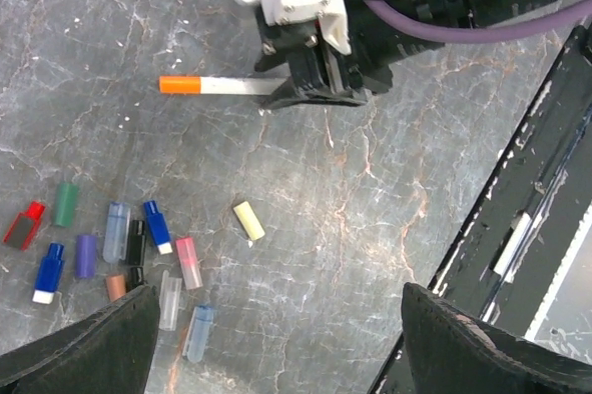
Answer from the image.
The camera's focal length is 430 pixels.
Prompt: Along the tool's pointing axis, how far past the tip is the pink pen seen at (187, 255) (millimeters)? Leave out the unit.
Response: 118

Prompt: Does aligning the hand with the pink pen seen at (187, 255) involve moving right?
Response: No

